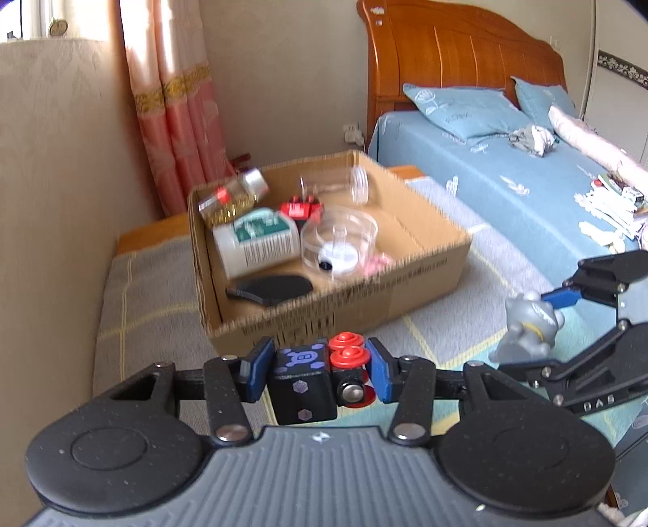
nearest to cam (the black toy train @ (312, 379)|the red toy @ (302, 209)): the black toy train
the white bottle @ (259, 239) range from camera: 293 mm
camera depth of the cat @ (527, 328): 180 mm
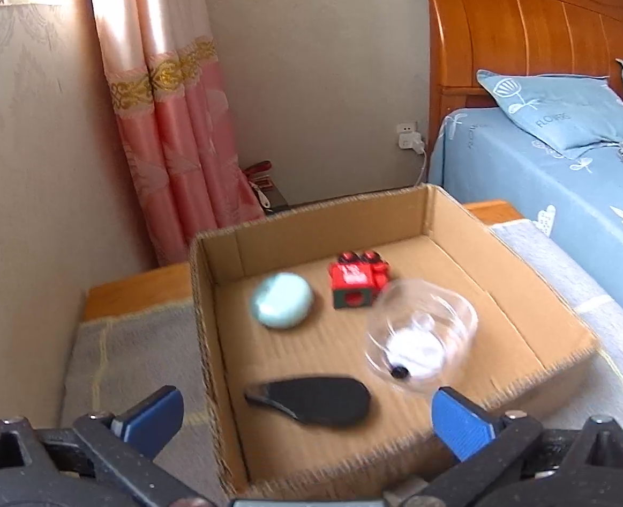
nearest to cam (the point at (551, 191)|the red toy train @ (357, 278)): the red toy train @ (357, 278)
the mint case @ (280, 300) range from camera: 330 mm
camera depth of the point at (419, 38): 1250 mm
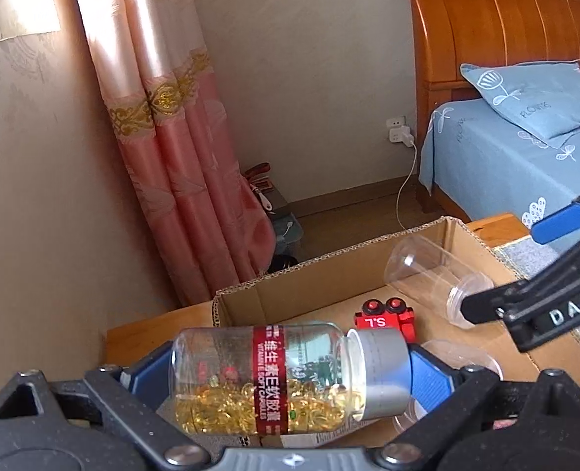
nearest to cam (the cardboard box @ (327, 269)|the point at (224, 73)): the cardboard box @ (327, 269)
the point at (7, 102) range from camera: 272 mm
camera depth of the point at (199, 354): 122 mm
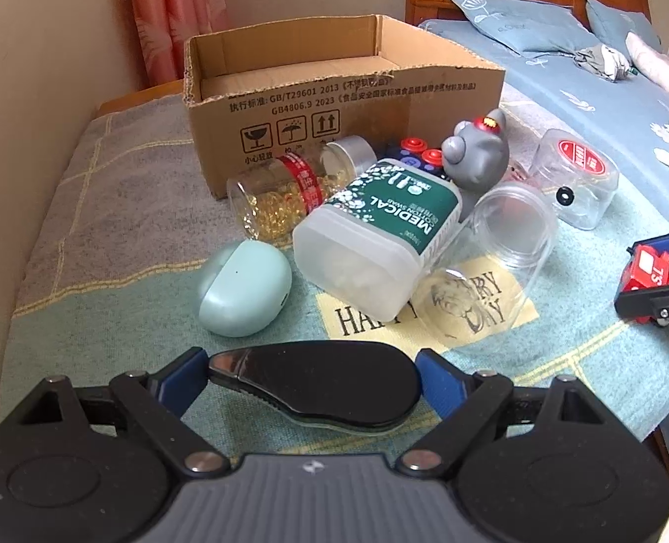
nearest to cam (the cardboard box @ (346, 95)|the black case @ (318, 386)): the black case
the point at (107, 39) range from camera: 445 mm
camera depth of the point at (179, 137): 307 mm
